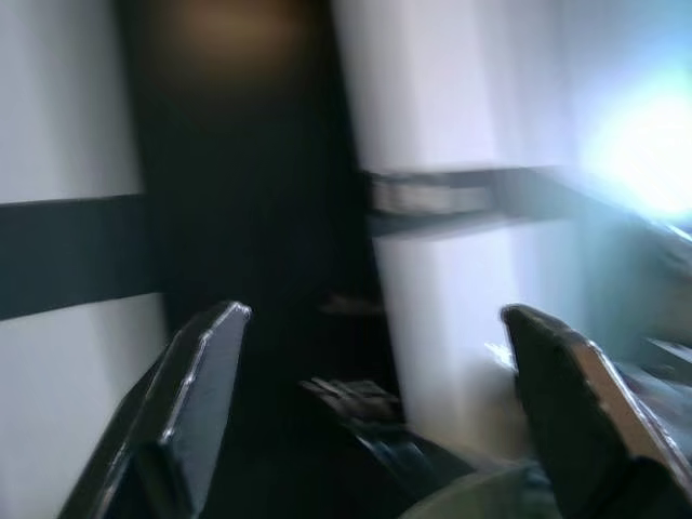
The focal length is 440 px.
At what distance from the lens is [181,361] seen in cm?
7.9

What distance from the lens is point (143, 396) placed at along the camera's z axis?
0.237ft

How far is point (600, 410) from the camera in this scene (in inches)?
2.82

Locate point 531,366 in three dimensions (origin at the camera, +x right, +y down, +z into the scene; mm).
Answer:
(41, 24, 96)

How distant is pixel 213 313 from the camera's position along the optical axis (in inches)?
3.95

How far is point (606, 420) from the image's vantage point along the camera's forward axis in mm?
70

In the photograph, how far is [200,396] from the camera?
7.7 cm

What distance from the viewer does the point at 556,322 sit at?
0.089 m

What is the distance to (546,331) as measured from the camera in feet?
0.294

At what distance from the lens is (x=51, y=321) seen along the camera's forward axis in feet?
2.730

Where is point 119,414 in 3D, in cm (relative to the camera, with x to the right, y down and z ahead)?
(-3.7, 2.6, 7.1)
